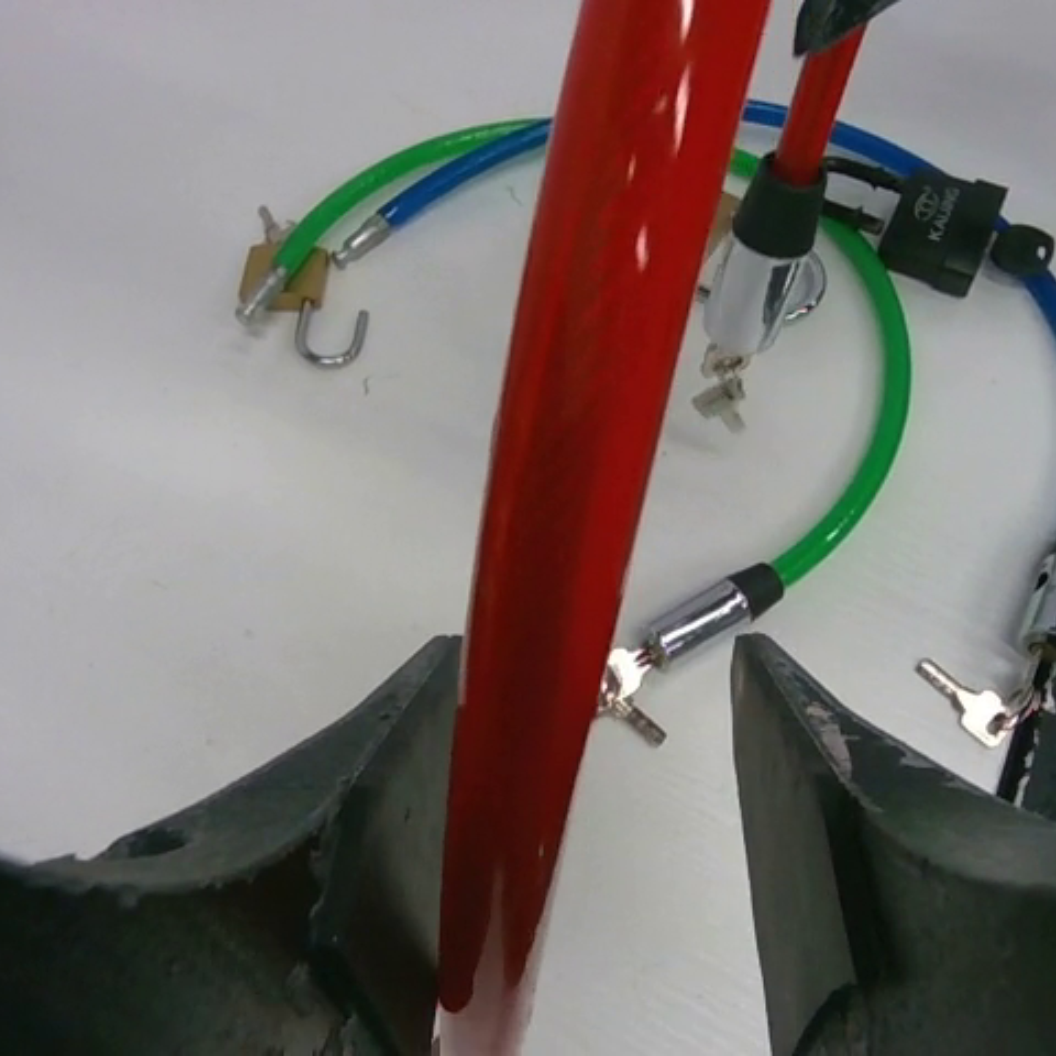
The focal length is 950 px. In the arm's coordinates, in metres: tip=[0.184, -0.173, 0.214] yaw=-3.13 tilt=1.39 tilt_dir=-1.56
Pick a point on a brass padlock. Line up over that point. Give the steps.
Brass padlock: pixel (306, 284)
Spot straight below the gripper: (601, 650)
Error right in the image ≈ -0.133 m
Error up in the image ≈ 0.259 m
Image right, in the arm's axes = (cos(yaw), sin(yaw)) = (cos(-3.13), sin(-3.13)) = (-1.000, -0.012)
Image up, in the arm's axes = (-sin(yaw), cos(yaw)) = (0.012, -1.000)
Move = error right × image right + error up × image up = -0.133 × (-1.000, -0.012) + 0.259 × (0.012, -1.000) = (0.136, -0.257) m
Goal = tip + move = (0.184, -0.173) + (0.136, -0.257) = (0.320, -0.430) m
Length of the move = √(0.136² + (-0.257)²) = 0.291 m
Lined up already (within 0.02 m)? 0.291 ≥ 0.02, so no
